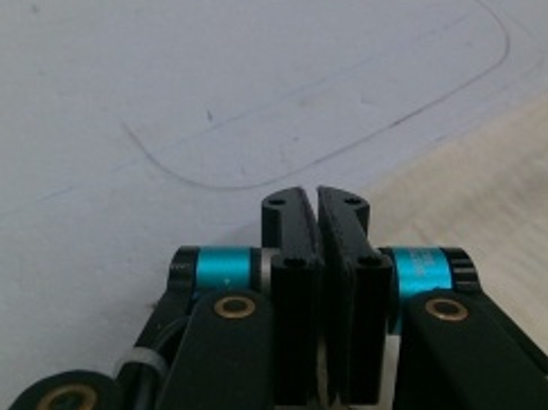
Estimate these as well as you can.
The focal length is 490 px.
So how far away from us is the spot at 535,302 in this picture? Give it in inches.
4.8 in.

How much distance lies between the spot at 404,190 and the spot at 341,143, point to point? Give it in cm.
2.3 cm.

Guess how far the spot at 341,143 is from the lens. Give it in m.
0.143 m.

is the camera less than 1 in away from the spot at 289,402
No.

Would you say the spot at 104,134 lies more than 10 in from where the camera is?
No.

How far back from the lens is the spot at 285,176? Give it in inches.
5.2 in.

